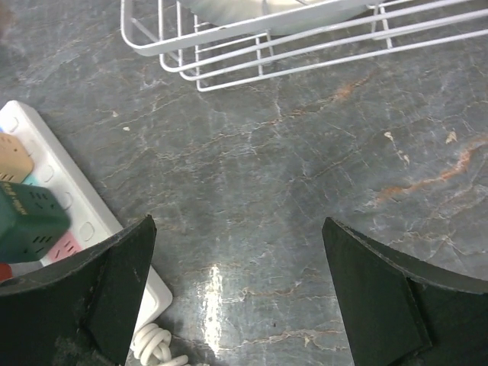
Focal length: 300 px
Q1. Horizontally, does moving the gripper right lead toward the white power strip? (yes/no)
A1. no

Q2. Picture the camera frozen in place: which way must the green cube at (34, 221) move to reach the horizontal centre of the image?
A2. right

